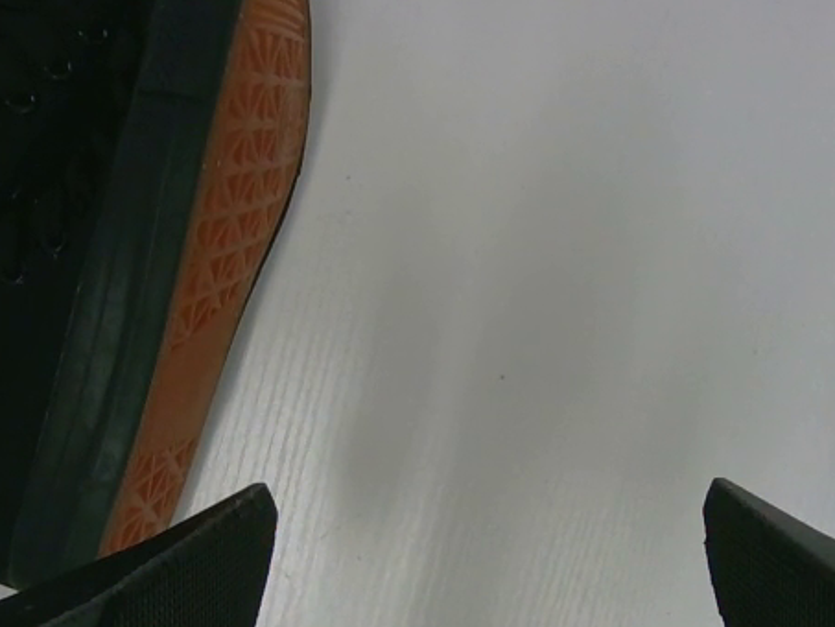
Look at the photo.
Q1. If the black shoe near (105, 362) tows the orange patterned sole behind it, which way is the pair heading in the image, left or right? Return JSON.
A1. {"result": "left"}

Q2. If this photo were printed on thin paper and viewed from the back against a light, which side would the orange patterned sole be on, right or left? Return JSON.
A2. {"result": "right"}

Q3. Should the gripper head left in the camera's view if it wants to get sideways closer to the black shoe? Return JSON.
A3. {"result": "yes"}

